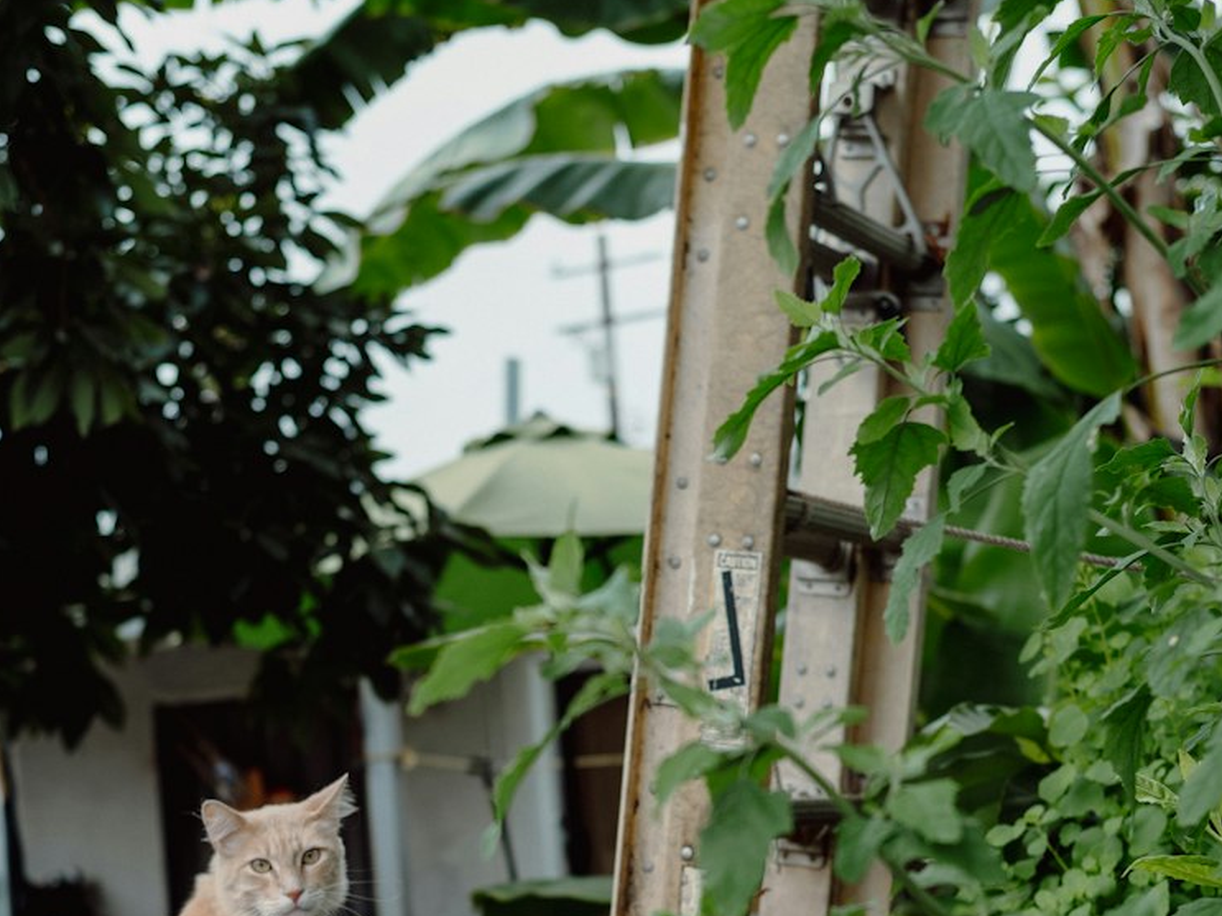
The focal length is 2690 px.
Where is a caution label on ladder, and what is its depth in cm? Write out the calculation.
Position in the image: (734, 622)
Opposite edges: (724, 696), (740, 550)
Span in pixels = √((740 − 724)² + (696 − 550)²) = 147 px
Real span ≈ 11.5 cm
Distance = focal length × real span ÷ span in pixels = 2690 × 11.5 ÷ 147 = 210.4 cm
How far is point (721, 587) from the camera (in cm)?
210.9
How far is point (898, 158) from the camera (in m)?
2.32
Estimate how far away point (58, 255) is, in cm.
322.1
